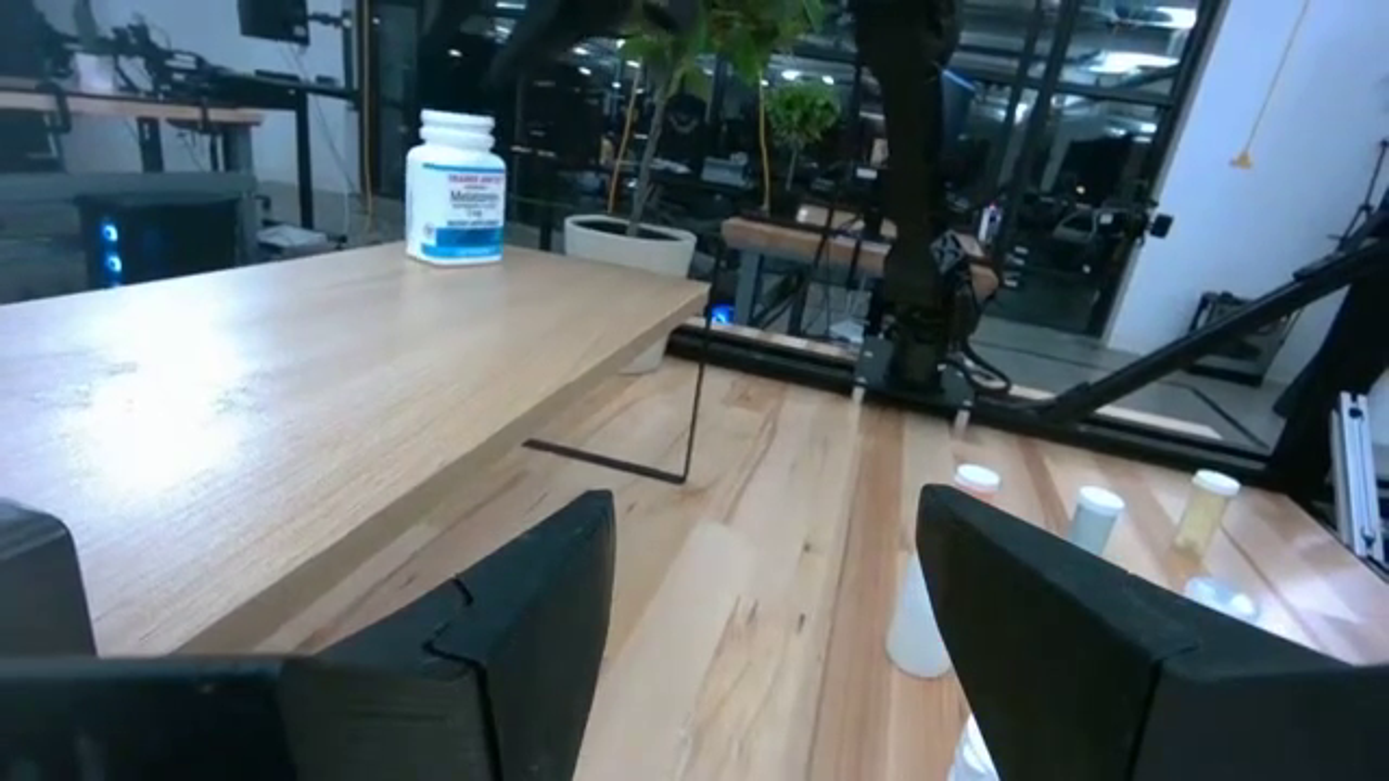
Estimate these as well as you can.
To place a cup beside the small white bottle at pixel (456, 172) on the side away from the cap at pixel (1207, 480), should it go right or left of the small white bottle at pixel (456, 172) in the image?
A. right B. left
=> B
If the camera panned right, would the cap at pixel (1207, 480)'s distance from the centre of the view grow?
A. yes B. no
=> B
Which half of the frame is the better place to drop a tool that must not touch the small white bottle at pixel (456, 172), right or left?
A. left B. right
=> B
